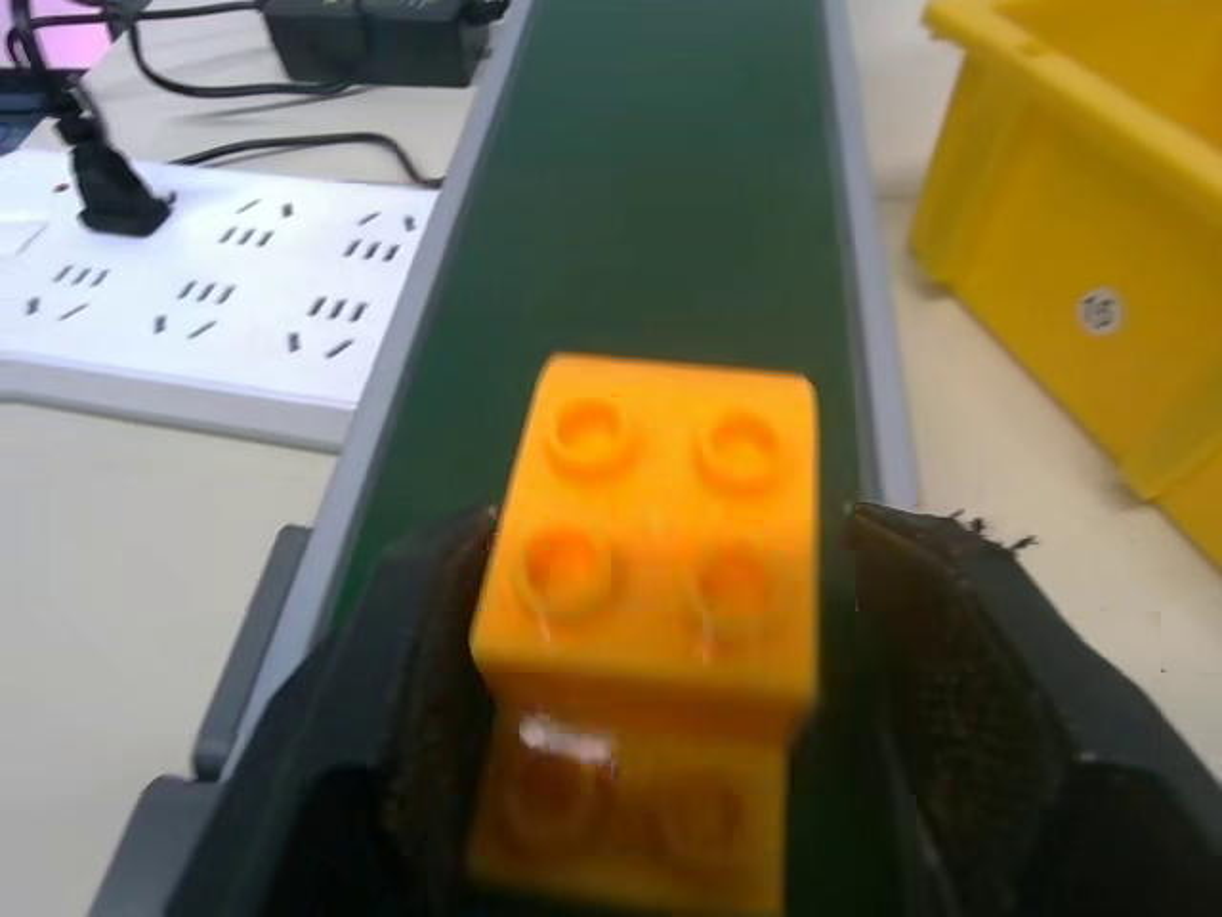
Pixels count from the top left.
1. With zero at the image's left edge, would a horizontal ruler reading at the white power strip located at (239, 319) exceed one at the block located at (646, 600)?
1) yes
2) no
2
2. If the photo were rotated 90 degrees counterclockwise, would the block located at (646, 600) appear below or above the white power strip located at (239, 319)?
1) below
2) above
2
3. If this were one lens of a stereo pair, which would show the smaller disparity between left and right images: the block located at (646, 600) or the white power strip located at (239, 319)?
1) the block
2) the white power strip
2
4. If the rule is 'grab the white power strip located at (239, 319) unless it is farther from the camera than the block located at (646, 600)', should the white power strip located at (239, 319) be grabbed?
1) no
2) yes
1
